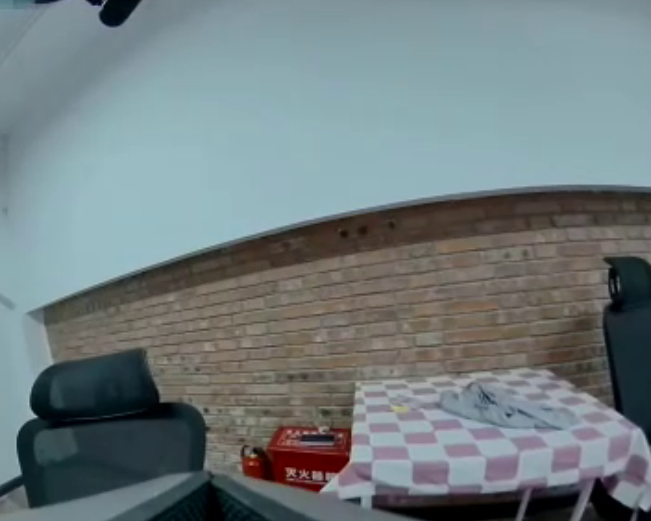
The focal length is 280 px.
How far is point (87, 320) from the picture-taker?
1.329 metres

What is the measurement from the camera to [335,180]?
1.088m

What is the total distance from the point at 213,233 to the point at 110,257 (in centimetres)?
63.5

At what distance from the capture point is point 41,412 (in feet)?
1.135

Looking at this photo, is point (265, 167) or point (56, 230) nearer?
point (265, 167)

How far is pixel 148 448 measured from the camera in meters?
0.414

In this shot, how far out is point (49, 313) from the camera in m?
1.383

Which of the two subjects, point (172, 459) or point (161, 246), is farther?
point (161, 246)

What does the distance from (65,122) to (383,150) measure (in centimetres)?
186.3

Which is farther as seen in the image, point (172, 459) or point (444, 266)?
point (444, 266)

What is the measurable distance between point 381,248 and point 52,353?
2348 mm

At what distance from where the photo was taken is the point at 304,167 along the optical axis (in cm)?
110.2

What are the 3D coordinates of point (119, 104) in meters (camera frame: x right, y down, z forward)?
(-1.004, -0.947, 1.239)

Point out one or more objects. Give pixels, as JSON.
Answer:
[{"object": "grey garment", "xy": [509, 405]}]

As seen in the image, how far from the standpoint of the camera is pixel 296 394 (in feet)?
3.806

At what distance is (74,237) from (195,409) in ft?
4.760

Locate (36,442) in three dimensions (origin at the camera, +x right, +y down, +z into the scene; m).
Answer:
(-0.654, 0.400, 0.315)

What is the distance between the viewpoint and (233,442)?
1.162 metres
